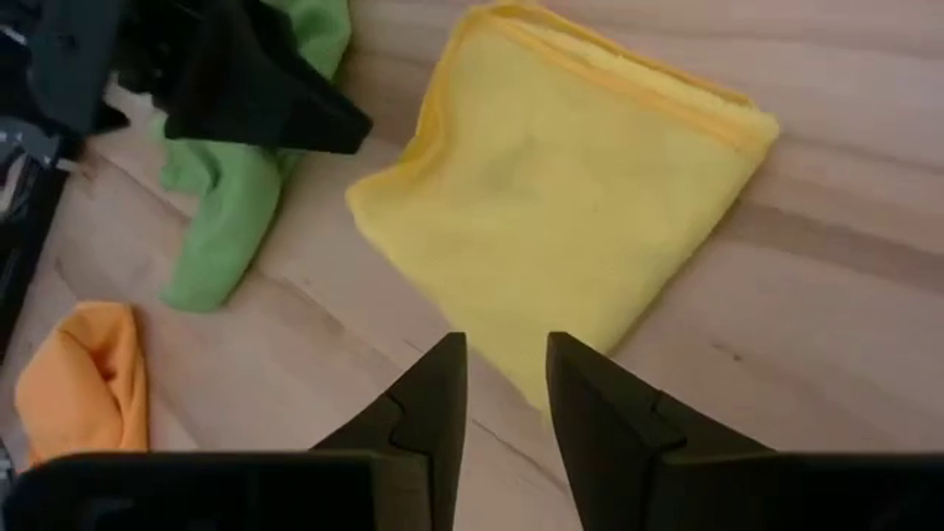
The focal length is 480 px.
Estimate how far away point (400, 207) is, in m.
0.265
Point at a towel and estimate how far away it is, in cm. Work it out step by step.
Pixel: (561, 176)
Edge pixels: (449, 319), (637, 55)
Apparent span = √((637 - 449)² + (319 - 55)²) = 324 px
True span ≈ 15.5 cm
Depth = focal length × true span / apparent span = 480 × 15.5 / 324 = 23.0 cm
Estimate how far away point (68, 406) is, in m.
0.386
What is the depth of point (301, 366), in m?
0.304
